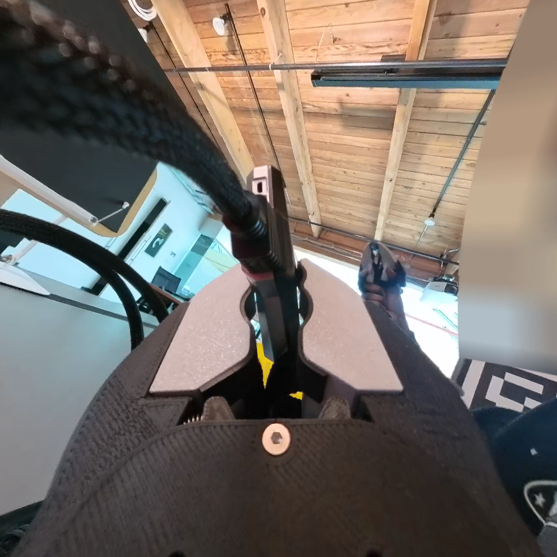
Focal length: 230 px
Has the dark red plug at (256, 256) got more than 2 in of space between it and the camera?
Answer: yes
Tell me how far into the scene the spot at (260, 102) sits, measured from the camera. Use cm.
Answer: roughly 311.5 cm
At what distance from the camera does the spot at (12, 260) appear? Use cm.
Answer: roughly 43.7 cm
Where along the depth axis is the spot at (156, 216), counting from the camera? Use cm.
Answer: roughly 493.0 cm
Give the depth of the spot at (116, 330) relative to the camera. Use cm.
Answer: roughly 44.7 cm
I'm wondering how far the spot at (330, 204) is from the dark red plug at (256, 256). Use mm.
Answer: roughly 4483 mm
